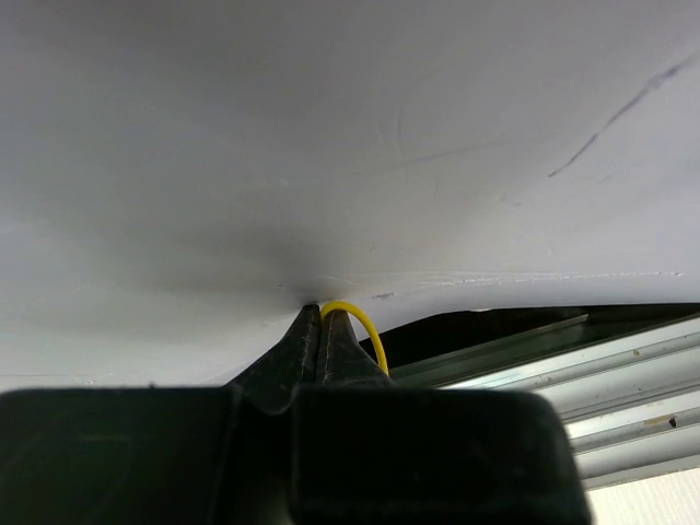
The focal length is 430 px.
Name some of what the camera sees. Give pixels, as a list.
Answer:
- yellow cable (373,333)

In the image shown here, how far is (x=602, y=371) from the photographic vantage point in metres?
0.279

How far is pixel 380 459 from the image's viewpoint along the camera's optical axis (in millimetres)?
31

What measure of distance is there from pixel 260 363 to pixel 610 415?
278mm

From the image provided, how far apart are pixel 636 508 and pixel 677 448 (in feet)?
0.144

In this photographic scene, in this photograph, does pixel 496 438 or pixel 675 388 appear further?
pixel 675 388

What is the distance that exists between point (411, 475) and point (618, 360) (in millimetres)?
306

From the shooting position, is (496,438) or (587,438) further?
(587,438)

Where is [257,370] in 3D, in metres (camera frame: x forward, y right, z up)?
(0.089, -0.017, -0.021)

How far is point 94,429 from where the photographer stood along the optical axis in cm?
3.2

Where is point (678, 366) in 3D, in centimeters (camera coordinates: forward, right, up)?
(27.8, 22.1, -6.6)

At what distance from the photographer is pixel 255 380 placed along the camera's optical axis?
0.083 metres

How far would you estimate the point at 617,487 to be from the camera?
25.0 cm

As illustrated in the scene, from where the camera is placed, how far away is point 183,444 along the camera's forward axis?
3.2cm

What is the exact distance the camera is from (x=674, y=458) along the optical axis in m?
0.252

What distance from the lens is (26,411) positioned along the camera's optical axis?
33 mm

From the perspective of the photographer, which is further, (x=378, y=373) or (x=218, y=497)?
(x=378, y=373)

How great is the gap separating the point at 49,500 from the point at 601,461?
0.311 m
